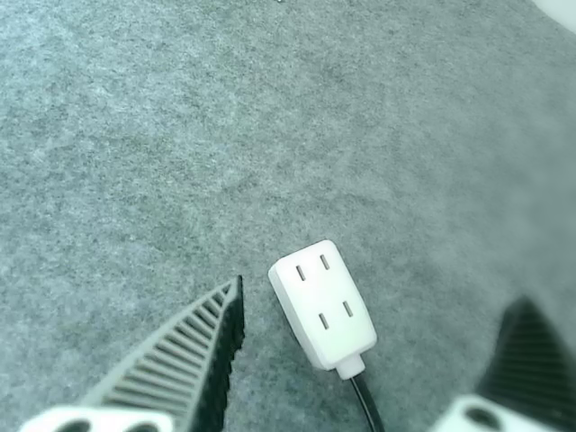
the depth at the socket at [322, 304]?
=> Maybe 140 millimeters.
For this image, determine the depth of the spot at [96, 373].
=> Somewhere near 136 millimeters.
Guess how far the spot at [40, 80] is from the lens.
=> Approximately 156 millimeters.
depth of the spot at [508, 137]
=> 197 millimeters, roughly.
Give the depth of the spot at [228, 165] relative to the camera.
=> Approximately 164 millimeters.
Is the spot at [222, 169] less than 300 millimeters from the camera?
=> Yep.
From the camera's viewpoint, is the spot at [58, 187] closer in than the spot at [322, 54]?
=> Yep.
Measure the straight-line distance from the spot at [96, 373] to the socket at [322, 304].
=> Close to 78 millimeters.
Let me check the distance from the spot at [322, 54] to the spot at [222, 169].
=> Close to 79 millimeters.
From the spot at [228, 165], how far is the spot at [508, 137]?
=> Close to 135 millimeters.
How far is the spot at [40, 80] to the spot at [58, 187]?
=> Approximately 43 millimeters.
